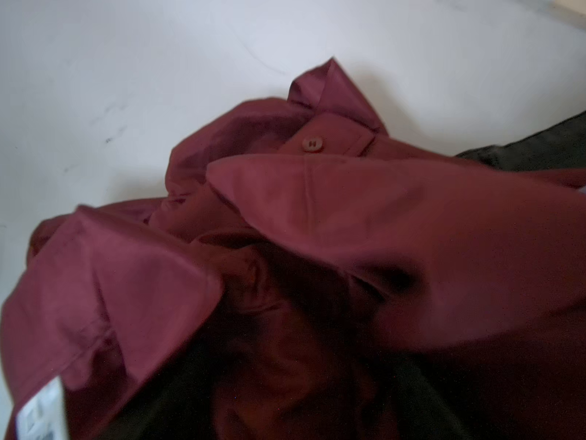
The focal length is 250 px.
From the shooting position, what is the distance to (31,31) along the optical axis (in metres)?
0.249

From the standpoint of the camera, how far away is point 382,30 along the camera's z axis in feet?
0.643

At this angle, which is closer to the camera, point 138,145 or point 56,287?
point 56,287

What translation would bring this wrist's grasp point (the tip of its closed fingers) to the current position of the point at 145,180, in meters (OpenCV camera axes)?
(-0.120, -0.078, 0.106)

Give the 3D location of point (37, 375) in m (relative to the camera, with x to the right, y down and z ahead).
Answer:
(-0.090, 0.051, 0.091)

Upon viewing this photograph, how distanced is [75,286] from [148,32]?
0.780 ft

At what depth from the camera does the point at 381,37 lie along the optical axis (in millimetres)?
195

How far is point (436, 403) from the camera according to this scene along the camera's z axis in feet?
0.214

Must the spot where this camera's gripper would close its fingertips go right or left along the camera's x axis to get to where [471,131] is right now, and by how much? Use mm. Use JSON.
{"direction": "right", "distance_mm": 128}

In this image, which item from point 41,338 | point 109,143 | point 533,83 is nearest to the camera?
point 41,338

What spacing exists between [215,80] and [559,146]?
0.245m

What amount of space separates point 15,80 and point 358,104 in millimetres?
324

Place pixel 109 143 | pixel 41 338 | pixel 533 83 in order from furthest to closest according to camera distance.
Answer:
pixel 109 143
pixel 533 83
pixel 41 338

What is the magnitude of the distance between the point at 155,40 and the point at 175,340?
25.5 cm

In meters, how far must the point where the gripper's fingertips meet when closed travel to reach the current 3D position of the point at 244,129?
0.126

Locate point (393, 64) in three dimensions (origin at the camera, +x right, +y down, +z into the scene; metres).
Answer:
(0.080, -0.114, 0.190)

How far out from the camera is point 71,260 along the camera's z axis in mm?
92

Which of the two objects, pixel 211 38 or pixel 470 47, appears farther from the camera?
pixel 211 38

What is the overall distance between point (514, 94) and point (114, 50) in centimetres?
33.8

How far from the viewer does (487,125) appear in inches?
6.81

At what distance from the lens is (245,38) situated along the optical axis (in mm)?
211

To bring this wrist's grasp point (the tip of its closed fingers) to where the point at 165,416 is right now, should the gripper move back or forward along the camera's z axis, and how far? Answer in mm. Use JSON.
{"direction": "back", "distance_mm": 24}

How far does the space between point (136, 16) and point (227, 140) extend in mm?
187

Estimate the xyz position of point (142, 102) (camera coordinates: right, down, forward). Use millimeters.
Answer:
(-131, -96, 215)

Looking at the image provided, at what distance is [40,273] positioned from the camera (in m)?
0.097

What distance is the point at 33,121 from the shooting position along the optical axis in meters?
0.228
